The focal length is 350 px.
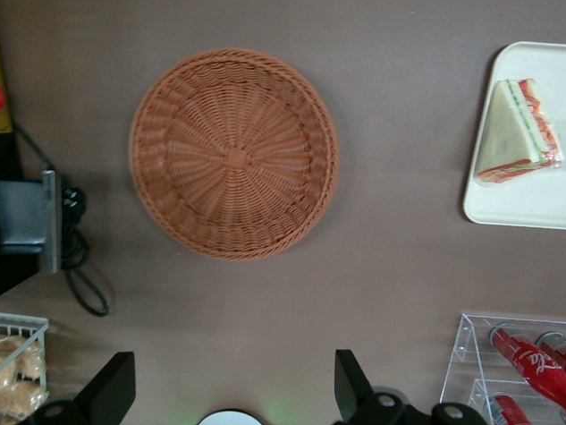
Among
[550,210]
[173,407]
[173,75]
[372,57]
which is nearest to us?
[173,75]

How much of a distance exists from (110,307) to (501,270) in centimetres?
67.6

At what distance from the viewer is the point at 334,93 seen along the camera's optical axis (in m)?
0.509

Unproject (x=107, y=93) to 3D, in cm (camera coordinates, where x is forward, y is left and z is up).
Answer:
(51.6, 26.0, 17.7)

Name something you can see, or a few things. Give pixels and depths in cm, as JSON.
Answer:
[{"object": "cream tray", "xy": [533, 204], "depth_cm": 54.5}, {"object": "sandwich", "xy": [519, 132], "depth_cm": 45.1}, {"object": "round reddish-brown basket", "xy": [233, 153], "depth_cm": 52.6}]

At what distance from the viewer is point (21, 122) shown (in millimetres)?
529

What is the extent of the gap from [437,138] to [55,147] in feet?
1.926

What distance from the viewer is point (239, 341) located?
0.622m

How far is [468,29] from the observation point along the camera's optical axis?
19.04 inches

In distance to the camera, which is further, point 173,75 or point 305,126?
point 305,126

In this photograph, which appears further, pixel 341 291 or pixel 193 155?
pixel 341 291

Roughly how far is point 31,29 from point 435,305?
0.755 metres

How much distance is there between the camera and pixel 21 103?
0.522 m

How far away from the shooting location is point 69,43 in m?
0.499

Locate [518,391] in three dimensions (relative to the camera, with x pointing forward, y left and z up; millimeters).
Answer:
(633, -436, -331)

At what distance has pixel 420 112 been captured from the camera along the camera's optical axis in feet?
1.687

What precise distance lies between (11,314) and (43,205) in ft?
0.823

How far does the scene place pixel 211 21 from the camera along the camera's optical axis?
488mm
